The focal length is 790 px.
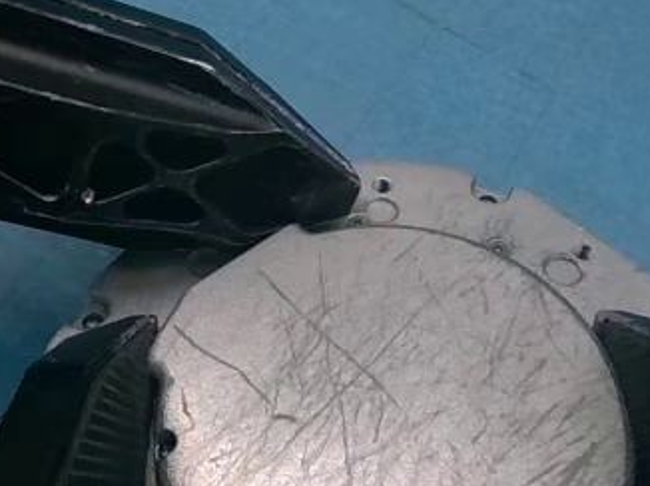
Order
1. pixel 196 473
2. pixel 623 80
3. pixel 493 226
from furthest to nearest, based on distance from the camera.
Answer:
pixel 623 80, pixel 493 226, pixel 196 473

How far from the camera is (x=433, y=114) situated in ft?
0.584

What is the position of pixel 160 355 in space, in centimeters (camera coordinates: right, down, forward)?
(-2.1, 1.4, 9.9)

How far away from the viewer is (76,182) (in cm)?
9.8

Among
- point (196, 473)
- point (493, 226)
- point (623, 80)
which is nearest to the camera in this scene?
point (196, 473)

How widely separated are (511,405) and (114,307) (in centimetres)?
5.4

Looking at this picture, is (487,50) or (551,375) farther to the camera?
(487,50)

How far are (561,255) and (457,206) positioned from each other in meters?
0.016

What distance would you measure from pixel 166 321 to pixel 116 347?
1.5 cm

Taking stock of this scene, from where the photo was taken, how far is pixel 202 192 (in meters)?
0.105

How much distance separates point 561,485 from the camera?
0.090 meters

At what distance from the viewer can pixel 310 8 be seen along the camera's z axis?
0.195 m

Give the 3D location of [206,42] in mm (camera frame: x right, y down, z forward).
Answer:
(-16, -27, 105)

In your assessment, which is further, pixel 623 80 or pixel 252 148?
pixel 623 80

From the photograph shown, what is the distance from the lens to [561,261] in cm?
11.4

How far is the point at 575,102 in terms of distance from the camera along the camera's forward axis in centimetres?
18.2

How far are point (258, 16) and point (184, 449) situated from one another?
0.129 metres

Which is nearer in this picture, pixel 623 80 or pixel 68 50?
pixel 68 50

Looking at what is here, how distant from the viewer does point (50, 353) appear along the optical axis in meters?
0.086

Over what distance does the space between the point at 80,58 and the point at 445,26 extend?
0.393 ft

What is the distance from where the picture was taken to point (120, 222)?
0.105 metres

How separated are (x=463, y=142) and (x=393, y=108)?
0.057 ft

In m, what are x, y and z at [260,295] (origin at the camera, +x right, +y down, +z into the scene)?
(-0.008, 0.007, 0.103)
